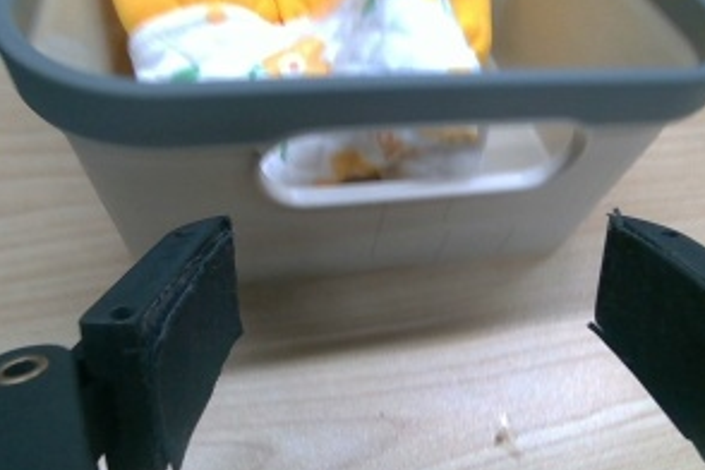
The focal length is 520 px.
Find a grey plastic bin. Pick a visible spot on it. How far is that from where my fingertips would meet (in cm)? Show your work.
Where the fingertips would meet: pixel (409, 253), depth ~ 11.4 cm
Grey plastic bin: pixel (617, 41), depth ~ 19.0 cm
Forward = object depth - fingertip depth = 19.0 - 11.4 = 7.6 cm
Right of the fingertips ~ 8.3 cm
Down from the fingertips ~ -7.2 cm
Straight-line distance = sqrt(forward**2 + right**2 + down**2) = sqrt(7.6**2 + 8.3**2 + (-7.2)**2) = 13.4 cm
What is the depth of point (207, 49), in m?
0.176
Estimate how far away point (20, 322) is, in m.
0.163
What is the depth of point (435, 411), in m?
0.161
